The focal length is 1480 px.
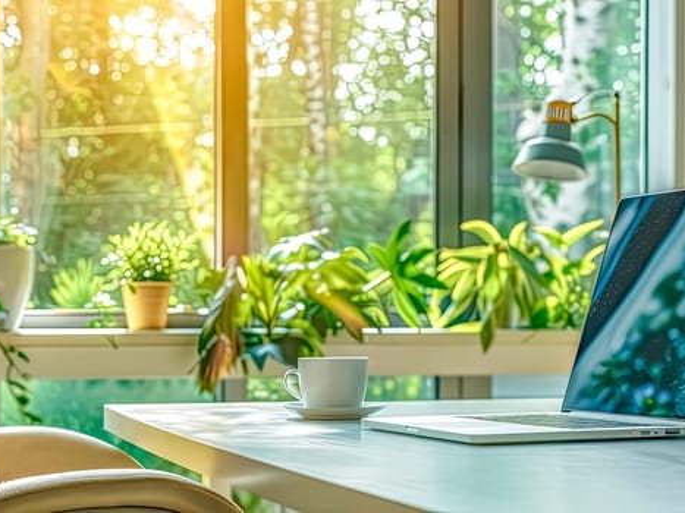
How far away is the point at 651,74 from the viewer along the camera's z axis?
4156 mm

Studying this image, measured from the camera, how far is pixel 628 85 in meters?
4.20

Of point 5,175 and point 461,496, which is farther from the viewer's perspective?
point 5,175

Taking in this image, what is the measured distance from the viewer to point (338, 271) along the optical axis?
12.1 feet

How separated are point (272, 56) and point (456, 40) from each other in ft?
1.71

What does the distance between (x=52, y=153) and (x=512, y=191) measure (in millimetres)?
1265

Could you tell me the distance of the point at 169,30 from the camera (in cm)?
392

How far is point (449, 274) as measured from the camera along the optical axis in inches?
154

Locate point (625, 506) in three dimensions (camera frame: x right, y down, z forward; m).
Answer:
(0.19, 0.17, 1.00)

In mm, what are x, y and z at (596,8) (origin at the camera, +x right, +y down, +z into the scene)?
(718, -704, 4198)

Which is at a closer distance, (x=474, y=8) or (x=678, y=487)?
(x=678, y=487)

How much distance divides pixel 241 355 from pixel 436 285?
566 mm

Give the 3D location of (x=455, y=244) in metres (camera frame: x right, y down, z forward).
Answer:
(0.31, -0.03, 4.07)

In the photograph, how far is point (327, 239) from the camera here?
4015mm

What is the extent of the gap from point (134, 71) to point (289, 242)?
631 millimetres

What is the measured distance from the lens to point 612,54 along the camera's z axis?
420 centimetres

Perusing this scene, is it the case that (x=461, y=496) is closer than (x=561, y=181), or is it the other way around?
(x=461, y=496)

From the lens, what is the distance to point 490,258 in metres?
3.84

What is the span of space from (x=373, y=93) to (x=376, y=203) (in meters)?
0.30

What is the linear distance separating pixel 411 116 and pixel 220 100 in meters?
0.54

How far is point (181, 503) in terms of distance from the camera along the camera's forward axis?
1516 mm
